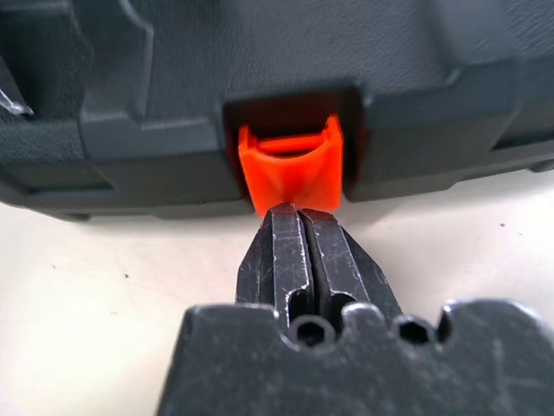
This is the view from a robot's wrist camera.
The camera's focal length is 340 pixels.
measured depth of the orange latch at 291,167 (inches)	3.5
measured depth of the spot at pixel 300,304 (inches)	2.5
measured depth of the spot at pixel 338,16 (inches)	3.3
